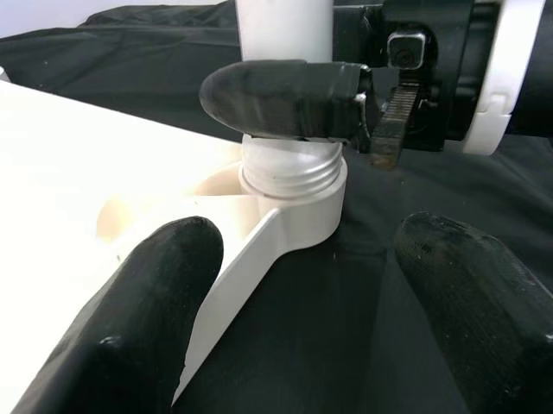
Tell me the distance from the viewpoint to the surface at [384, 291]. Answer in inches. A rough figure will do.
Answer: About 7 inches.
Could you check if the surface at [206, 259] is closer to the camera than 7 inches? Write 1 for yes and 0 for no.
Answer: 1
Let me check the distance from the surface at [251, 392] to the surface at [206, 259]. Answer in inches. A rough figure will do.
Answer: About 3 inches.
